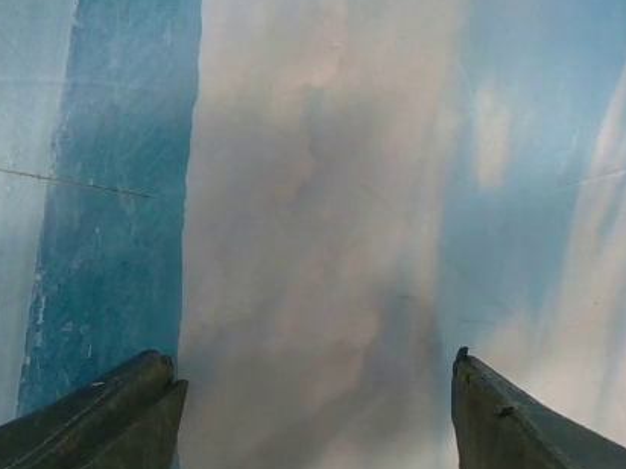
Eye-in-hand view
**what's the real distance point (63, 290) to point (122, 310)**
0.013 meters

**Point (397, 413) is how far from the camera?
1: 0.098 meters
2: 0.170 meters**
2

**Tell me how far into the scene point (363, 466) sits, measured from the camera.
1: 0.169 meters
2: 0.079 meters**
1

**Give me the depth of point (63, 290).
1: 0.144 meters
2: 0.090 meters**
1

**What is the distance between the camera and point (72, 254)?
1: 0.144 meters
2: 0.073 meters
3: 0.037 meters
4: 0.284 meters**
1

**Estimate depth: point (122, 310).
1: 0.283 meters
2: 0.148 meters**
2

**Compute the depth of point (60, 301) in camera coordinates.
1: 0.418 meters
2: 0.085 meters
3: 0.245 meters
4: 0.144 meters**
4

